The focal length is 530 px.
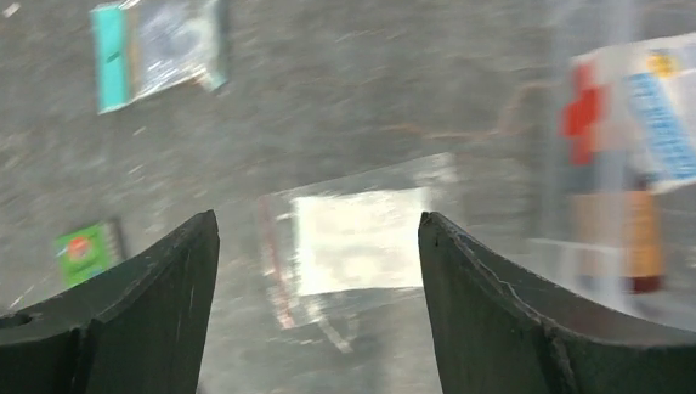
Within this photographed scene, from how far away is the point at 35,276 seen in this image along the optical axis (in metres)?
0.359

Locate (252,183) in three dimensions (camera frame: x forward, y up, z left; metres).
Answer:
(0.356, 0.010, 0.066)

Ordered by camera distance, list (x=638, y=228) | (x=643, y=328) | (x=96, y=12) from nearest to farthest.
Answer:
(x=643, y=328) → (x=638, y=228) → (x=96, y=12)

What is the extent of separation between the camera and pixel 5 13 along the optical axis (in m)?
0.364

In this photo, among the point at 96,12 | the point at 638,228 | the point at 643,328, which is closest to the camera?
the point at 643,328

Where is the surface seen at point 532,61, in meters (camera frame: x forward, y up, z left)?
(0.353, 0.091, -0.124)

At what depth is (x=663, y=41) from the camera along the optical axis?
0.332 m

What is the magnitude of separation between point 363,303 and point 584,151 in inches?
6.45

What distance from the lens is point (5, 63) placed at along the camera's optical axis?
36.3 cm

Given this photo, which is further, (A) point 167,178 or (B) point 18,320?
(A) point 167,178

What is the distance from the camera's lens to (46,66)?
36.2 centimetres

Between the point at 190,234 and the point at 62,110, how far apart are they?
0.301 metres

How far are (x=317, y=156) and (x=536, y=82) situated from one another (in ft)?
0.507

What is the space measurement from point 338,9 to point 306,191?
12.8cm

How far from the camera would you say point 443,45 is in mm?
355

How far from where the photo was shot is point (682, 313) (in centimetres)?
34.7

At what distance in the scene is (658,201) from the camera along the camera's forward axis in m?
0.349

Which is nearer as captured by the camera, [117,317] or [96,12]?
[117,317]

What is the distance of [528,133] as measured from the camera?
35.2 centimetres

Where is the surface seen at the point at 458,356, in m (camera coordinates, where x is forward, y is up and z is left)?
(0.110, -0.032, -0.022)

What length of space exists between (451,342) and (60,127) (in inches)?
13.54

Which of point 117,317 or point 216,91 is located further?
point 216,91

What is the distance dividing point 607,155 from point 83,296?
23.4cm
